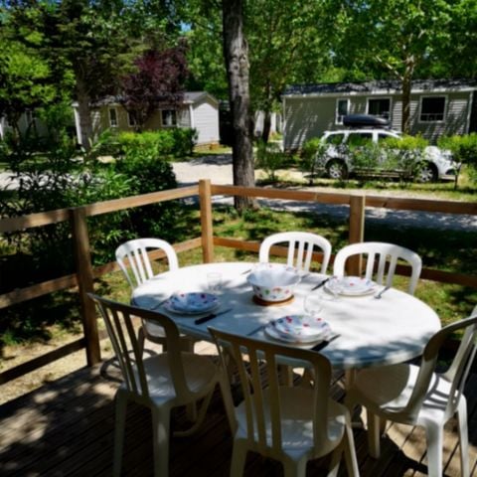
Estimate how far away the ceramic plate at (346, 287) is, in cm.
240.4
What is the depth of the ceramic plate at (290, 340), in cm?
186.9
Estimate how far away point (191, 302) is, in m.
2.248
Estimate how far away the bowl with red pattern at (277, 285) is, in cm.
246.5
